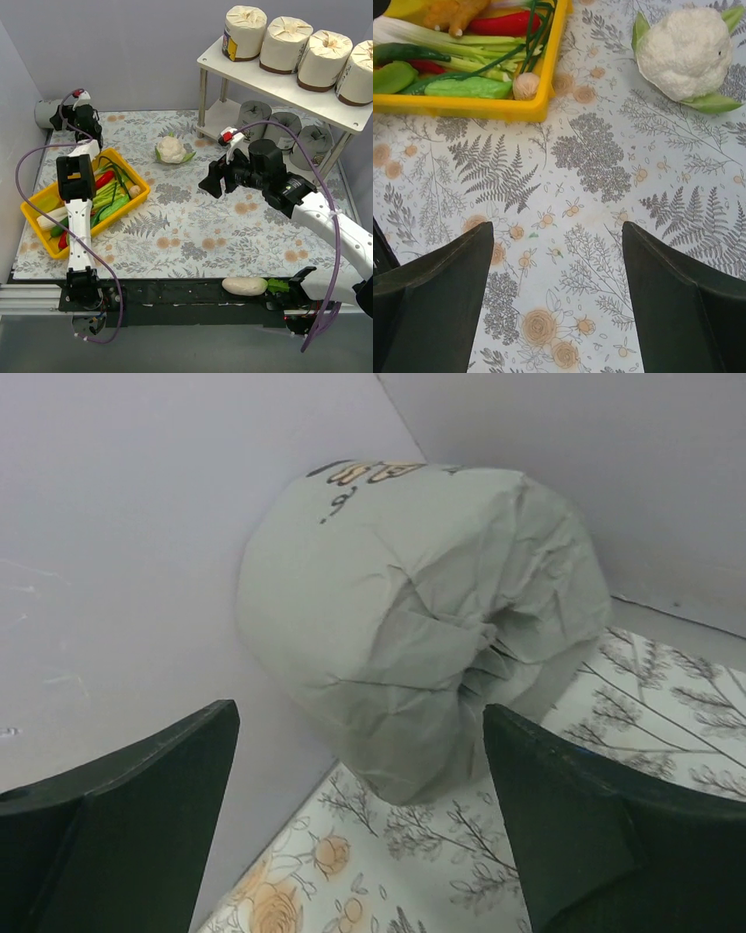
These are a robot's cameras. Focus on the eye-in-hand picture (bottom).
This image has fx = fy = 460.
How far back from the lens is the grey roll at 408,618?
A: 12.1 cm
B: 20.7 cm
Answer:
A
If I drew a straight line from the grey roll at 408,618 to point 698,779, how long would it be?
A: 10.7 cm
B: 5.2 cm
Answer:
A
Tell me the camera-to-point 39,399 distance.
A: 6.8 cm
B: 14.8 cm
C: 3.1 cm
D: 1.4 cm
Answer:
B
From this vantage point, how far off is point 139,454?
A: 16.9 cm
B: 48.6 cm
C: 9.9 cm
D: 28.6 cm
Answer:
A
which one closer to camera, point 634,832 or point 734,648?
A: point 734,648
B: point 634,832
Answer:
B
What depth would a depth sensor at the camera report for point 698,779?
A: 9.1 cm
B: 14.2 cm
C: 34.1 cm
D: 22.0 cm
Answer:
B
